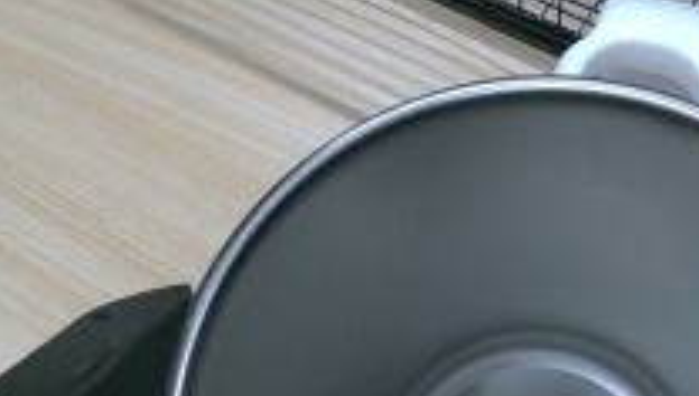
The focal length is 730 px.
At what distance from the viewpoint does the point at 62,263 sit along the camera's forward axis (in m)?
0.221

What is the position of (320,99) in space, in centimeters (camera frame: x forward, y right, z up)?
(23.0, -0.7, 3.0)

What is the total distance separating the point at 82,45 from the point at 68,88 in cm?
1.7

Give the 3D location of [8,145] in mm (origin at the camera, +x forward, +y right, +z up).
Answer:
(245, -101, 15)

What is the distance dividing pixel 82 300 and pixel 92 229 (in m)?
0.022

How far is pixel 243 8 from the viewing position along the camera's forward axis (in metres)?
0.253

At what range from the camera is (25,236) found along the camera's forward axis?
22.7cm

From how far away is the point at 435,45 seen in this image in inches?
9.06

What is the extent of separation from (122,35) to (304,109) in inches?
2.76

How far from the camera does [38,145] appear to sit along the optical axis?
243 mm

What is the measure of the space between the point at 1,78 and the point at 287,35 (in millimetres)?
92

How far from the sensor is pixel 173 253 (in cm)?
21.4

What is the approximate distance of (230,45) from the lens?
24.7 cm

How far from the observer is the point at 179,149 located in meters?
0.231

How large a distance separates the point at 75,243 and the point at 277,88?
0.073 meters

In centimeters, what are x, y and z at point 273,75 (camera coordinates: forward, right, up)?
(23.7, -2.2, 3.7)

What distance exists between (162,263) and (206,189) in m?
0.025

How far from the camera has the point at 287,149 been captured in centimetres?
22.3
